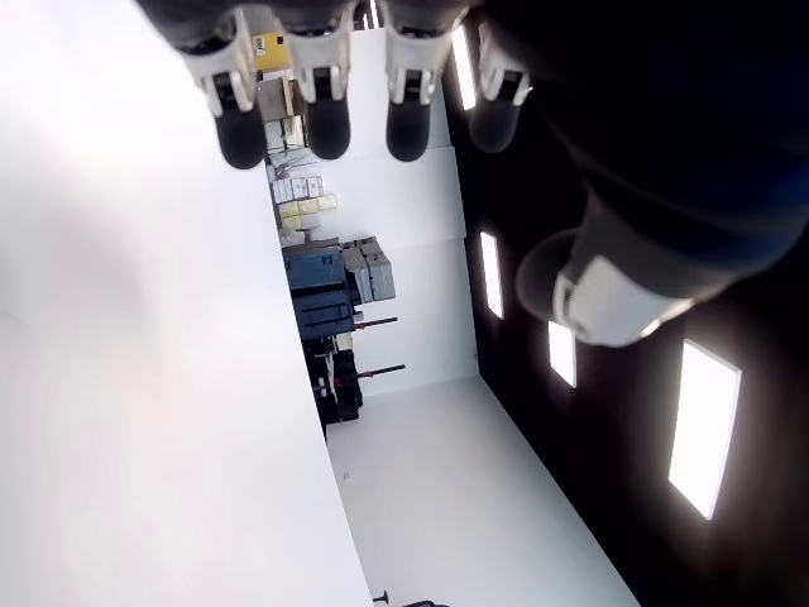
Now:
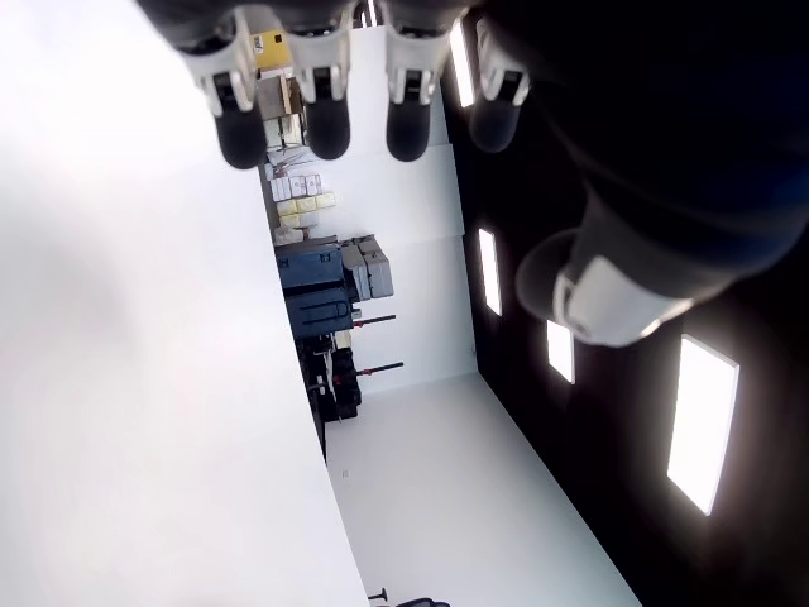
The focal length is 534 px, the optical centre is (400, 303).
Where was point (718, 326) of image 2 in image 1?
[719, 329]
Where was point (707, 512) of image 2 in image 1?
[708, 517]
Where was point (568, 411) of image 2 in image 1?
[569, 414]
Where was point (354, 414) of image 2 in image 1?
[355, 416]
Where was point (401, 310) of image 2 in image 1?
[403, 312]
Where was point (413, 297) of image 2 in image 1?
[415, 300]
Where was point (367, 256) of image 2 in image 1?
[369, 258]
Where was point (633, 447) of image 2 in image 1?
[634, 450]
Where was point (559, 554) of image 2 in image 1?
[560, 557]
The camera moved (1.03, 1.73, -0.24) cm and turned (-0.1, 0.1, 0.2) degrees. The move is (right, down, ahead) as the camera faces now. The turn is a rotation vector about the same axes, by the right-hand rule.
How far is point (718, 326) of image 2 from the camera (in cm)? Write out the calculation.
Same point in image 1: (719, 329)
Lens distortion: too large to triangulate
Depth ~ 359.5 cm
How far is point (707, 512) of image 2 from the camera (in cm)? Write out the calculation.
Same point in image 1: (708, 517)
Lens distortion: too large to triangulate
Depth ~ 303.0 cm
